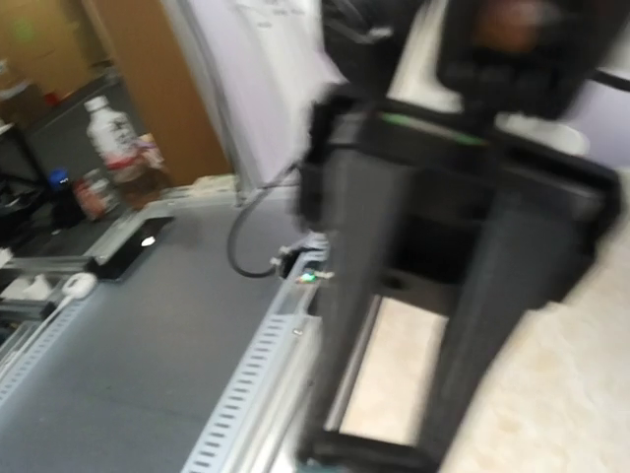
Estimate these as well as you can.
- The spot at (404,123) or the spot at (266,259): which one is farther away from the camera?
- The spot at (266,259).
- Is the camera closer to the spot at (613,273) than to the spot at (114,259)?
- Yes.
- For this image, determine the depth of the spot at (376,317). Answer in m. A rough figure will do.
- Roughly 0.52 meters.
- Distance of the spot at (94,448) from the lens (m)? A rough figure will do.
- Roughly 0.48 meters.
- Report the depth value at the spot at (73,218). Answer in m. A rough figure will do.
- Roughly 3.32 meters.
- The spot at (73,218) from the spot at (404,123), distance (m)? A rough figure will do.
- Roughly 3.60 meters.
